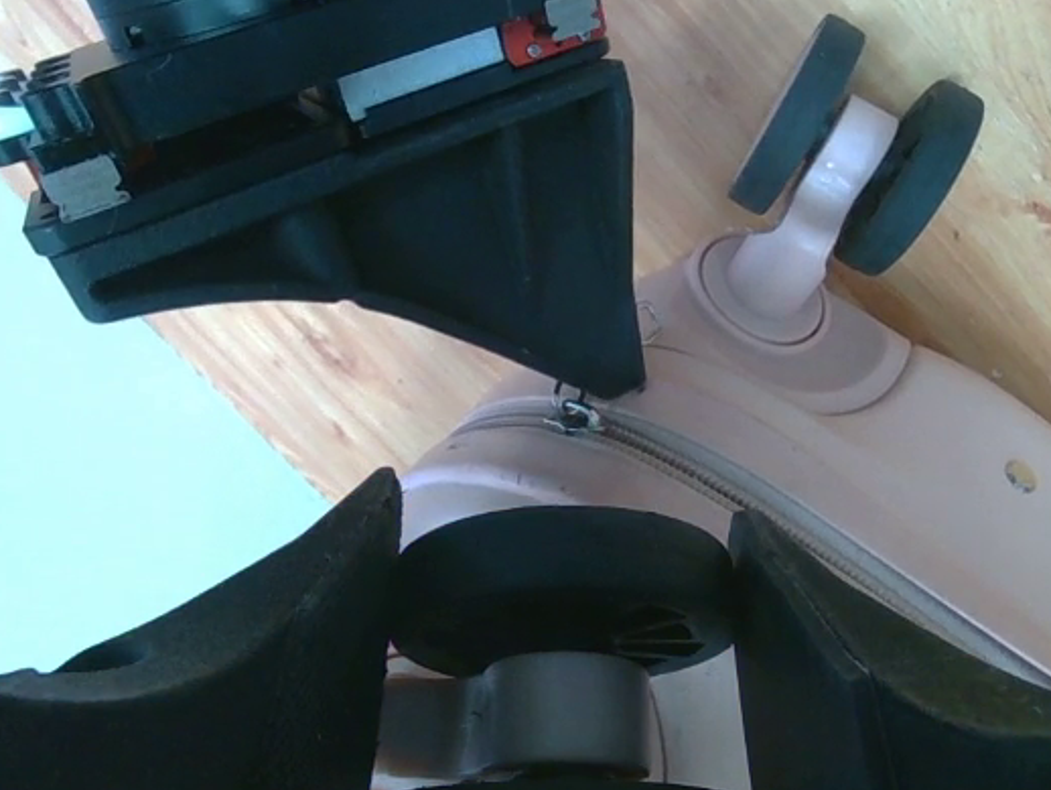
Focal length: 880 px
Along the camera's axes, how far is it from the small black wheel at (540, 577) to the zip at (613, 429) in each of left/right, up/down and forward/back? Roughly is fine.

1 cm to the right, 2 cm up and 8 cm forward

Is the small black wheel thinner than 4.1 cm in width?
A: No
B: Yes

B: Yes

